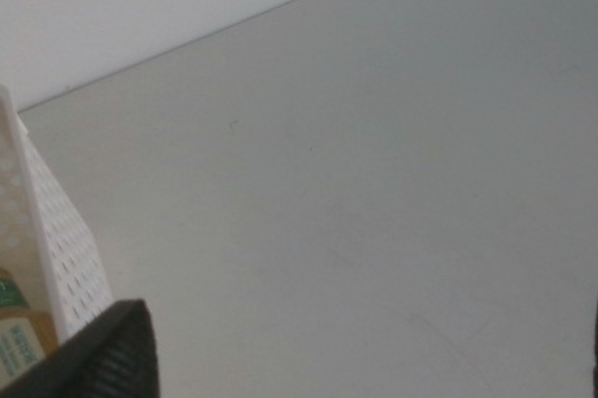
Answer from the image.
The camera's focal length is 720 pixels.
> how much further does the gripper need to advance to be level with the bottle seen at (x=10, y=334)
Options: 0.247 m | 0.514 m
0.247 m
> Tell me whether the bottle seen at (x=10, y=334) is left or right of the end effector.
Options: left | right
left
